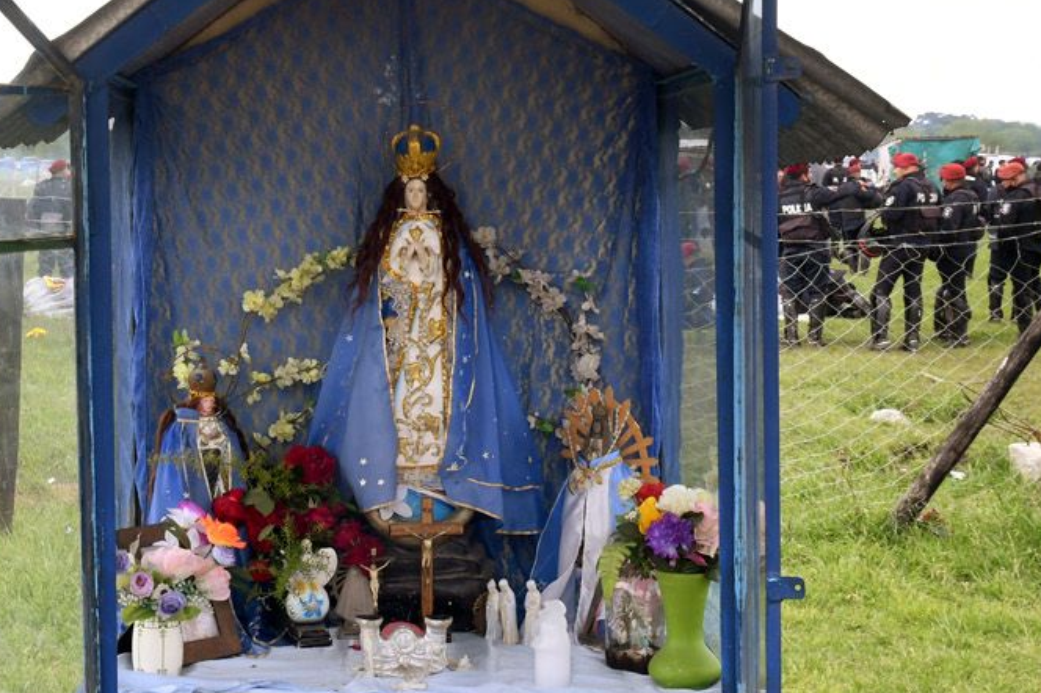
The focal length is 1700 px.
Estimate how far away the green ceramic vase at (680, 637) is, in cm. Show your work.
Edge pixels: (688, 572), (684, 689)
Physical size ~ 36.0 cm
Size in the image = sqrt((688 - 684)**2 + (689 - 572)**2) = 117 px
Depth = focal length * physical size / size in the image = 1700 * 36.0 / 117 = 523.1 cm
